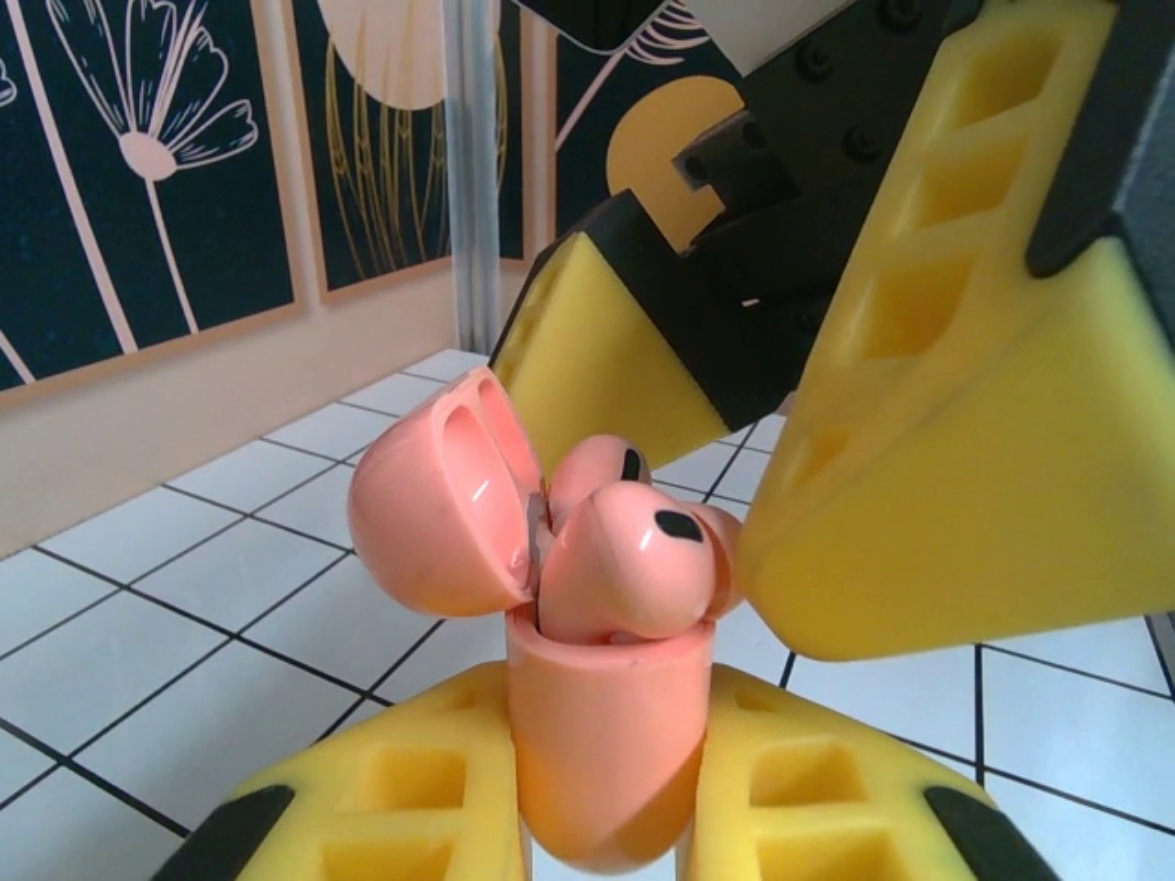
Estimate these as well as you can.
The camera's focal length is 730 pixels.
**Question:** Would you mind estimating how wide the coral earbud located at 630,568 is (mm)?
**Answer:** 16 mm

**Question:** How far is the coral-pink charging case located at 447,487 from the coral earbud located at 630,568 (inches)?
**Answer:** 0.7 in

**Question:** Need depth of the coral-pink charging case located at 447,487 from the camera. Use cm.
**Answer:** 6.5 cm

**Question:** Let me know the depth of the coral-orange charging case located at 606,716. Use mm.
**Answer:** 65 mm

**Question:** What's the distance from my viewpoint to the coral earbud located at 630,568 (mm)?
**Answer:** 63 mm

